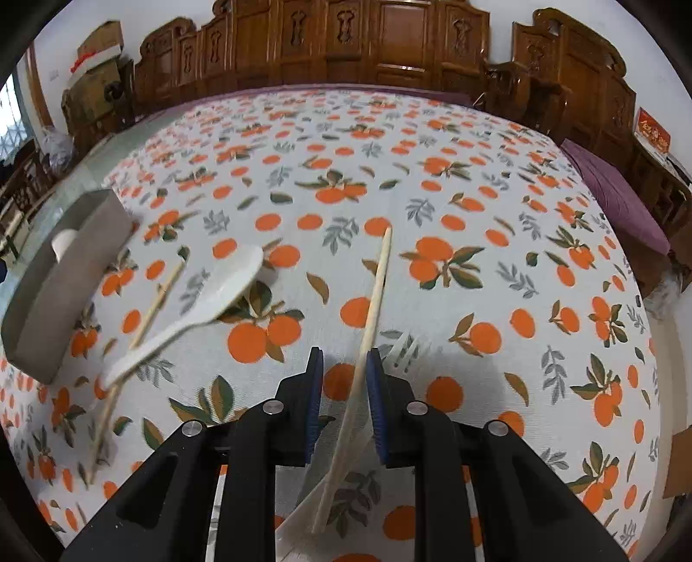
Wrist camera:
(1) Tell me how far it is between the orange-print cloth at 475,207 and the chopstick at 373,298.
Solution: 13.7 cm
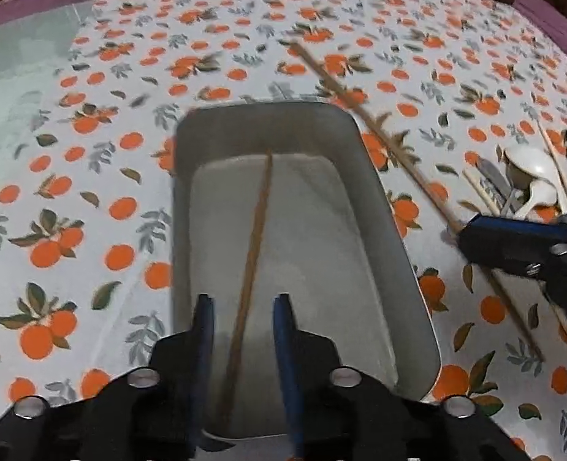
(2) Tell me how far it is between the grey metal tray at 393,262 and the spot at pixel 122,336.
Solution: 16.7 cm
